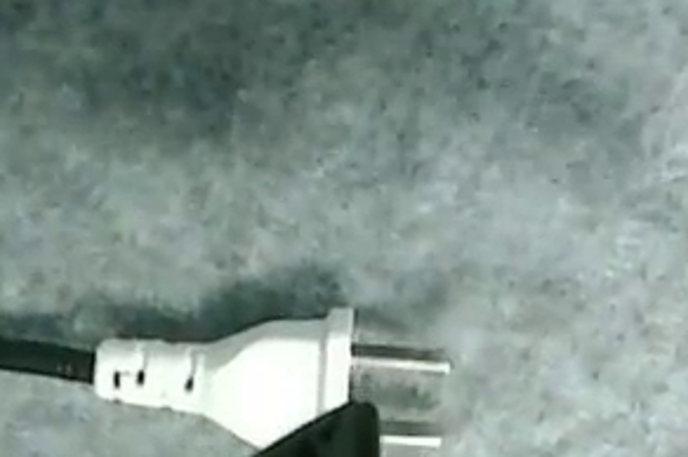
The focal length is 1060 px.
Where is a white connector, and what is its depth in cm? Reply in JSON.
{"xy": [281, 373], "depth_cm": 16.0}
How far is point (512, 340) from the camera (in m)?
0.166
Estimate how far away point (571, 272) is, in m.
0.164
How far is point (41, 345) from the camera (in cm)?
16.4
